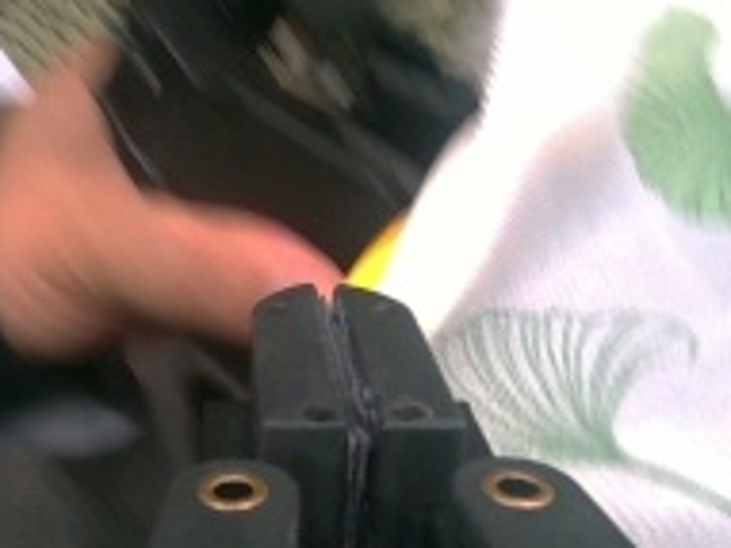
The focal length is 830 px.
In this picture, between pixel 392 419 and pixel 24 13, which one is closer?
pixel 392 419

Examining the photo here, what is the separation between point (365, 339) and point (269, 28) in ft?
0.255

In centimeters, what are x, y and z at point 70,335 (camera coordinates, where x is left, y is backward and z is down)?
(6.5, -17.6, 1.3)

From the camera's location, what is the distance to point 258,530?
2.55 inches

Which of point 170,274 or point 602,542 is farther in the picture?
point 170,274

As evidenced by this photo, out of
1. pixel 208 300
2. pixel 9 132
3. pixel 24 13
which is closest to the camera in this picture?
pixel 208 300

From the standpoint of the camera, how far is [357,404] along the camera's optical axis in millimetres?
87

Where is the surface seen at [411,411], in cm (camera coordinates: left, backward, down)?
(-0.4, -8.4, 1.4)

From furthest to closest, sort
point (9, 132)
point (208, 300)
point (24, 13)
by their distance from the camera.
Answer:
point (24, 13) → point (9, 132) → point (208, 300)

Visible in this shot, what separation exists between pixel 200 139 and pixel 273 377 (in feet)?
0.241

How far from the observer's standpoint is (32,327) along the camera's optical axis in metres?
0.174

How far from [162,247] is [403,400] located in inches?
2.95

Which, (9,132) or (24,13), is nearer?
(9,132)

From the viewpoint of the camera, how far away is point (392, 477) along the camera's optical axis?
8.0 centimetres

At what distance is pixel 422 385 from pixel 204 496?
1.12 inches

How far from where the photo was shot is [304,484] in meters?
0.080

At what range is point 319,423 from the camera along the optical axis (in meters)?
0.079

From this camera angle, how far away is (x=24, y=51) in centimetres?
36.7

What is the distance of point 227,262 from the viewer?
144mm

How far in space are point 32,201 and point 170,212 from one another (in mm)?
33

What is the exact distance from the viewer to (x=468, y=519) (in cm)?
6.8

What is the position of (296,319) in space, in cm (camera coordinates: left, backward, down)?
(0.9, -10.3, 0.6)

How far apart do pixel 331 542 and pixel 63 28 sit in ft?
0.995
